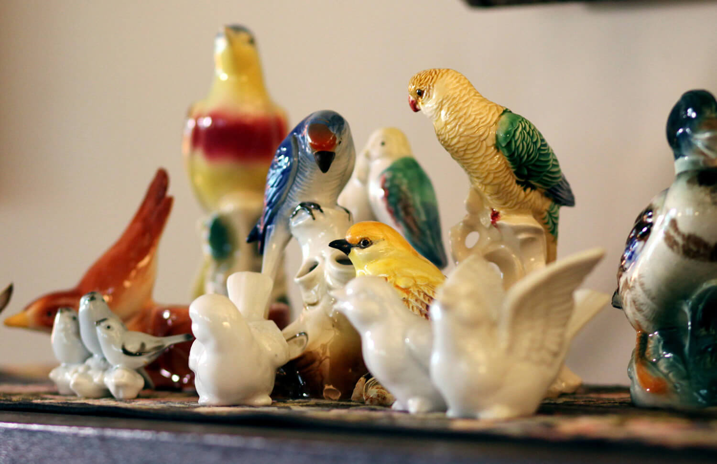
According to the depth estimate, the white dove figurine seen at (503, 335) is 52 centimeters from the camera.
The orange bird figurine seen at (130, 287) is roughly 14 centimeters across.
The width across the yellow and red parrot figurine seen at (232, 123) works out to 7 centimeters.
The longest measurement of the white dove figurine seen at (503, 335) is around 9 centimeters.
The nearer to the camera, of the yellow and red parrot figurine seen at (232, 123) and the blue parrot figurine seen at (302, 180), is the blue parrot figurine.
